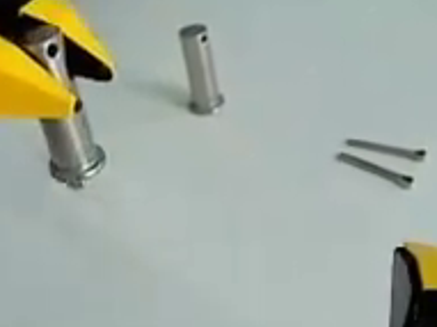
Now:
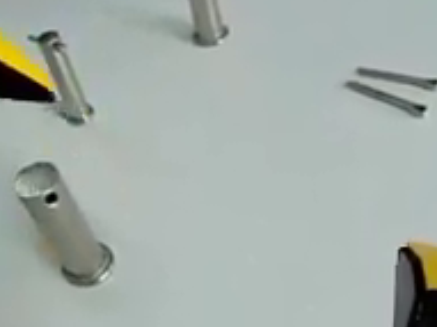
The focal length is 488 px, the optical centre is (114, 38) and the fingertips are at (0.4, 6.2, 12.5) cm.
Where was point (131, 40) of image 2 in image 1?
[129, 103]
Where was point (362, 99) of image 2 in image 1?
[352, 171]
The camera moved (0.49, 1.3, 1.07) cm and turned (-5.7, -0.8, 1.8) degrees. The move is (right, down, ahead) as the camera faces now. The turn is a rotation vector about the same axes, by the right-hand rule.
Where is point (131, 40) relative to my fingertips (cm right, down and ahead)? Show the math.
Match in image 1: (129, 103)
Lens distortion: too large to triangulate
Estimated depth ≈ 37.9 cm
Right of the camera = (x - centre x) × depth / focal length = (131 - 114) × 37.9 / 488 = 1.3 cm
Down from the camera = (y - centre y) × depth / focal length = (40 - 38) × 37.9 / 488 = 0.2 cm
Offset = (right, down, depth) - fingertips = (1.3, 0.2, 37.9) - (0.4, 6.2, 12.5) = (0.9, -6.0, 25.4) cm
Between the fingers? no
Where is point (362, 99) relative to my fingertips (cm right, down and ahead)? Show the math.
Match in image 1: (352, 171)
Lens distortion: too large to triangulate
Estimated depth ≈ 24.9 cm
Right of the camera ≈ 14.0 cm
Down from the camera ≈ 3.5 cm
Offset = (right, down, depth) - fingertips = (14.0, 3.5, 24.9) - (0.4, 6.2, 12.5) = (13.6, -2.7, 12.4) cm
Between the fingers? no
